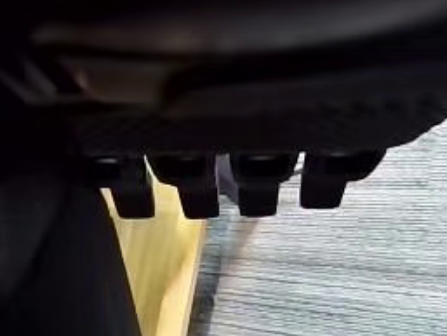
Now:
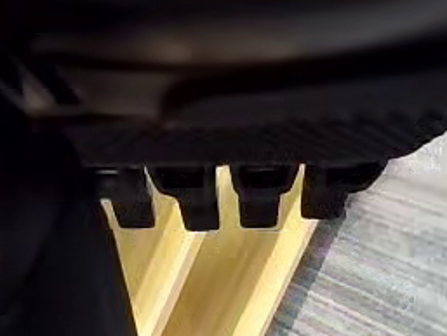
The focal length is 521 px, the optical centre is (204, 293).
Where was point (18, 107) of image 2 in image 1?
on the gripper
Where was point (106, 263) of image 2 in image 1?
on the gripper
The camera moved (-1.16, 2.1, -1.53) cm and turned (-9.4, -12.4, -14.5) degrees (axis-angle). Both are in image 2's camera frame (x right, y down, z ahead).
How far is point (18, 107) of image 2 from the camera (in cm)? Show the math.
In image 1: it moves with the camera, so can't triangulate
Depth ≈ 5.3 cm
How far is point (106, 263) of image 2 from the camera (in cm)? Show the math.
In image 1: it moves with the camera, so can't triangulate
Depth ≈ 6.1 cm
